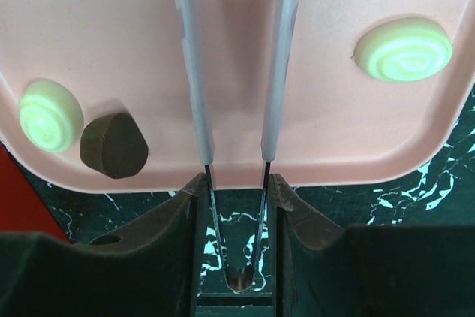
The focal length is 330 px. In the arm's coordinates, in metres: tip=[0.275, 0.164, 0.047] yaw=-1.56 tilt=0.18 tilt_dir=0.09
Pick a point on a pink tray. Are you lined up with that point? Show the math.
Pink tray: pixel (69, 21)
Spot straight below the gripper: (239, 136)
Gap right in the picture ~ -0.068 m
Gap up in the picture ~ 0.063 m
Picture right, in the arm's axes = (cos(yaw), sin(yaw)) = (cos(-1.56), sin(-1.56)) = (0.011, -1.000)
Picture up, in the arm's axes = (-sin(yaw), cos(yaw)) = (1.000, 0.011)
Move = gap right * picture right + gap up * picture up = -0.068 * (0.011, -1.000) + 0.063 * (1.000, 0.011) = (0.062, 0.069) m
New position = tip + move = (0.275, 0.164) + (0.062, 0.069) = (0.337, 0.233) m
Distance to move = sqrt(0.062**2 + 0.069**2) = 0.093 m
Lined up (within 0.02 m)? 0.093 >= 0.02, so no
